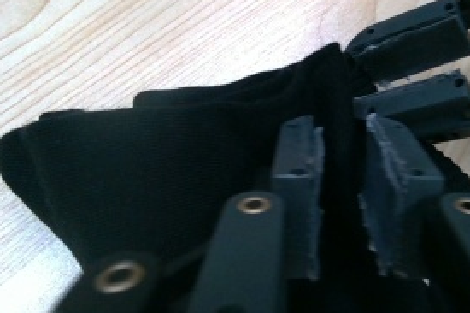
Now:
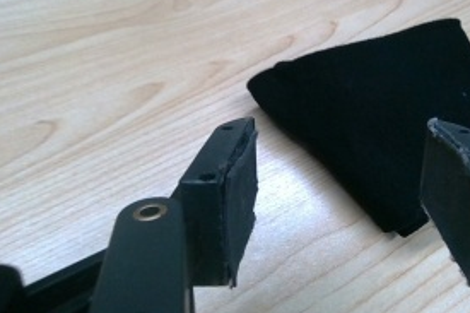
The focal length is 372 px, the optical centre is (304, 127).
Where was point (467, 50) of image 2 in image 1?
moved
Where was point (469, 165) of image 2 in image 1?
on the gripper
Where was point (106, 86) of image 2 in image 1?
out of view
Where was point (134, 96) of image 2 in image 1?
out of view
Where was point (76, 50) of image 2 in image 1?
out of view
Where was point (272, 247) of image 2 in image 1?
out of view
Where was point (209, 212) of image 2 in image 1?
on the gripper
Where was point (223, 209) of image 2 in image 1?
on the gripper
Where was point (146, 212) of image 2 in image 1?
on the gripper
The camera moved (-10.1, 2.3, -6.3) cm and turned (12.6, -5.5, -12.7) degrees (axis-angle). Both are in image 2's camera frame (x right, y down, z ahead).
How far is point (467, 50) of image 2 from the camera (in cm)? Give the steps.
Same point in image 1: it moved, so can't triangulate
Depth ~ 18.5 cm
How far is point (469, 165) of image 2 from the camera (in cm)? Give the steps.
Same point in image 1: it moves with the camera, so can't triangulate
Depth ~ 7.7 cm
